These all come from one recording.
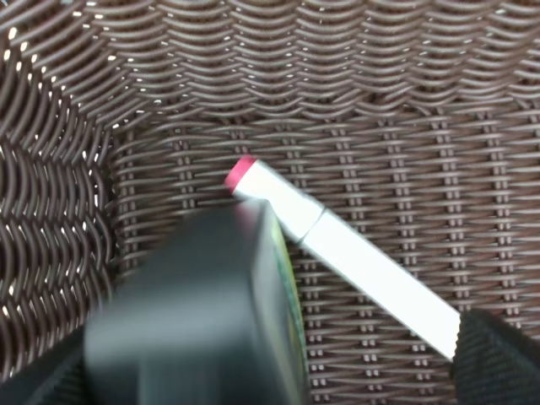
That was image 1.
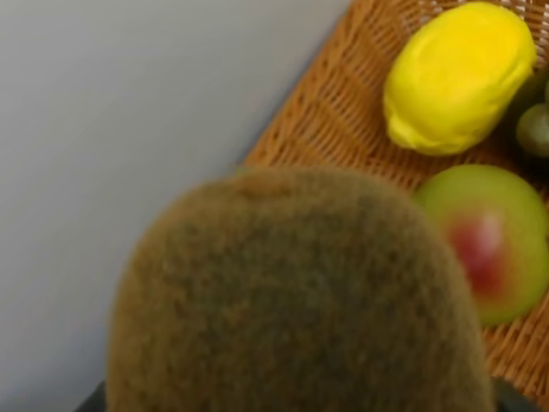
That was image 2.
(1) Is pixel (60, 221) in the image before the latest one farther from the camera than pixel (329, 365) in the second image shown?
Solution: yep
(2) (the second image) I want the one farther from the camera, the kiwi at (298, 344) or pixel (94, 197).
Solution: pixel (94, 197)
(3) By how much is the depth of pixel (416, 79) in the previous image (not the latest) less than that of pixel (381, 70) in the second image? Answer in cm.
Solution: 19.2 cm
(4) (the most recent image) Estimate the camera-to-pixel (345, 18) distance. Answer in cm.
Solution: 37.9 cm
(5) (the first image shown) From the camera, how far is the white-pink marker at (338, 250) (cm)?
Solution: 19.9 cm
